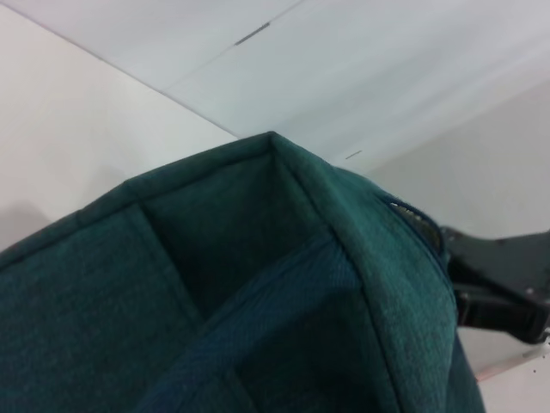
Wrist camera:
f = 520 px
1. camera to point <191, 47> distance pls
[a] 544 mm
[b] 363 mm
a
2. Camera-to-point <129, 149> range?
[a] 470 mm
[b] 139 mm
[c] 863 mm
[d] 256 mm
a
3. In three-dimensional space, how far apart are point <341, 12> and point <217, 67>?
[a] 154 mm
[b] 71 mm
a
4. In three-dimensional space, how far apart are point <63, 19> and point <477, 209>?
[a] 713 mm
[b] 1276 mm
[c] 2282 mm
b
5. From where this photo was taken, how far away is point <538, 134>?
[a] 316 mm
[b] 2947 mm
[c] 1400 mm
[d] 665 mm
c
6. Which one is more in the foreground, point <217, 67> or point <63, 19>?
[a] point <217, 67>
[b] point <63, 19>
b
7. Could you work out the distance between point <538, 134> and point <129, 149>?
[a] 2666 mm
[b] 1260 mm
b
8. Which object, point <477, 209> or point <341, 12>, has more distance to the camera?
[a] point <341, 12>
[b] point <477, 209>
b
